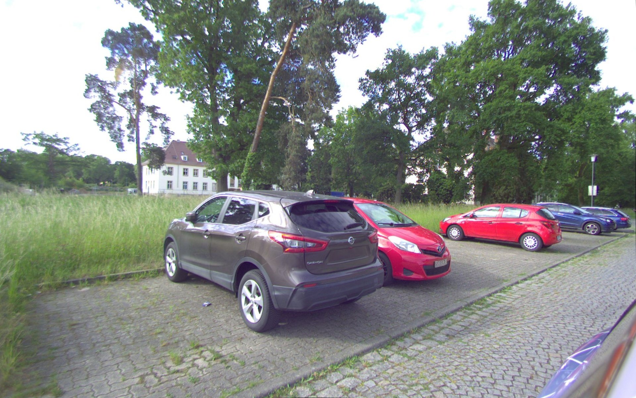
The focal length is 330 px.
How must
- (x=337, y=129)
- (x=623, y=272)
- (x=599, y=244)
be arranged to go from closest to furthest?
(x=623, y=272), (x=599, y=244), (x=337, y=129)

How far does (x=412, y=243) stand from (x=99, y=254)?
5.79 m

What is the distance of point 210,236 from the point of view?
461 cm

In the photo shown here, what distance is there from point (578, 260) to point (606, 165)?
232 feet

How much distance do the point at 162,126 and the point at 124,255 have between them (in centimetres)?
4016

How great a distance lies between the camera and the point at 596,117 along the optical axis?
107 feet

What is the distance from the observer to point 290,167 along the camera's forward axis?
87.2 feet

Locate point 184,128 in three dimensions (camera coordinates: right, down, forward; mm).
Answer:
(-12774, -6265, 32337)

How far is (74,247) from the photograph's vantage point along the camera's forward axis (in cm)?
599

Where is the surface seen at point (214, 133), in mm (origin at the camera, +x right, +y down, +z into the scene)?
(-9038, -5415, 29820)

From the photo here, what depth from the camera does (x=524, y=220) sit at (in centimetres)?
1086

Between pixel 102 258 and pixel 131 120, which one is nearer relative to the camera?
pixel 102 258

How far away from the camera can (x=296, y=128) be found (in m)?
26.8

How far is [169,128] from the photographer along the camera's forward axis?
4198 cm

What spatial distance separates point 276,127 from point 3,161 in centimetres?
8549

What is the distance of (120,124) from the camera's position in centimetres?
4152

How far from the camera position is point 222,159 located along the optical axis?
103 ft

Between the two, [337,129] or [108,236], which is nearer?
[108,236]

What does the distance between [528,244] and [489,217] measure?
4.85 feet

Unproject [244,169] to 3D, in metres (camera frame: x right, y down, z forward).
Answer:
(-6.05, -2.14, 28.66)

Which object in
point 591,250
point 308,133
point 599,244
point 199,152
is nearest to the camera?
point 591,250

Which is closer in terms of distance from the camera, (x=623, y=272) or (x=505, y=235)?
(x=623, y=272)

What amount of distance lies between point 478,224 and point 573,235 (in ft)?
25.2
